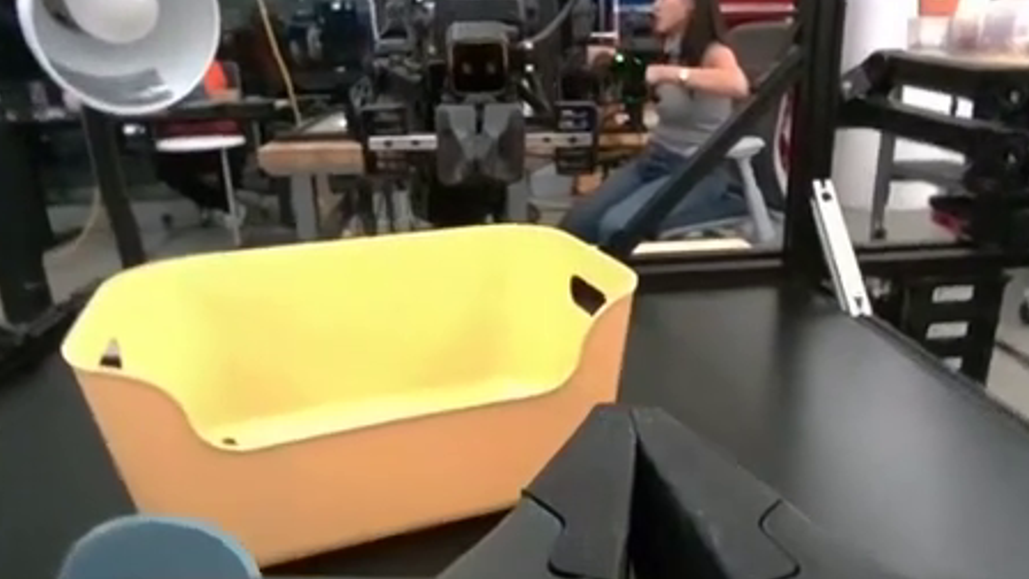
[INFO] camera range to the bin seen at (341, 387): 54 centimetres
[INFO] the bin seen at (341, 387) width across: 26 centimetres
